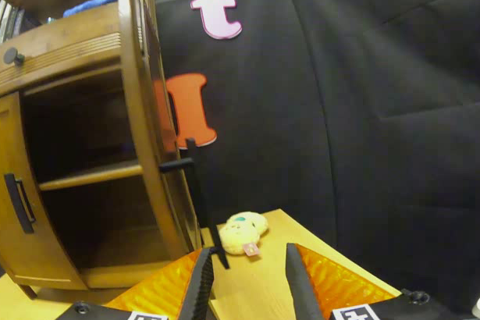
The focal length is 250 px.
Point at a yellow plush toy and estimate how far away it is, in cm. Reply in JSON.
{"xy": [242, 232], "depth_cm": 70.4}
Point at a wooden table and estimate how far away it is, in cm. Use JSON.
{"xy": [254, 316], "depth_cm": 39.7}
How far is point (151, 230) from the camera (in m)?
0.747
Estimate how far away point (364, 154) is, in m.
0.869
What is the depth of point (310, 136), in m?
1.048
